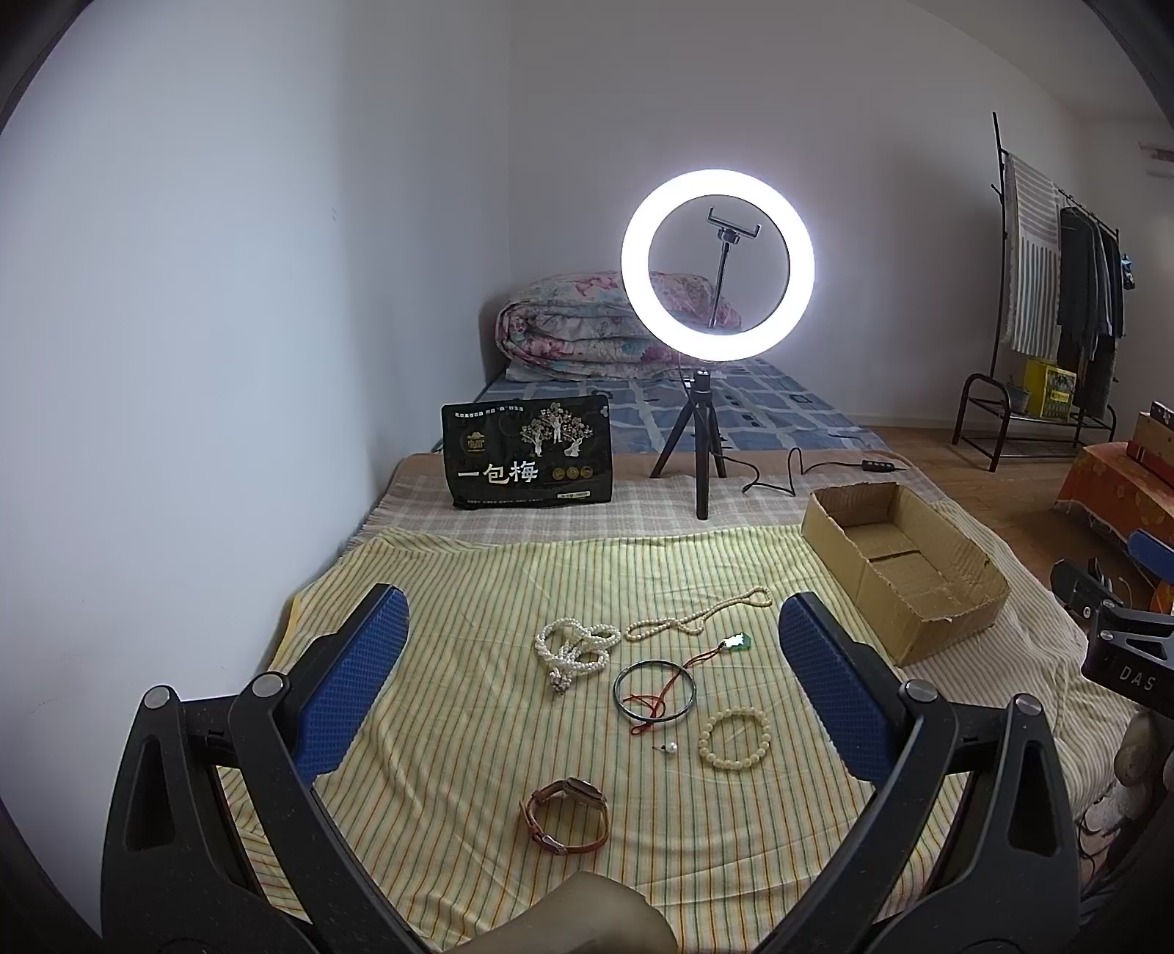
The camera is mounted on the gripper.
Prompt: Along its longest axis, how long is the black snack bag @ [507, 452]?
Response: 9.2 in

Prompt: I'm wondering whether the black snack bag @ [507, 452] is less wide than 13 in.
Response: yes

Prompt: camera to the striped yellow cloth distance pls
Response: 12.1 in

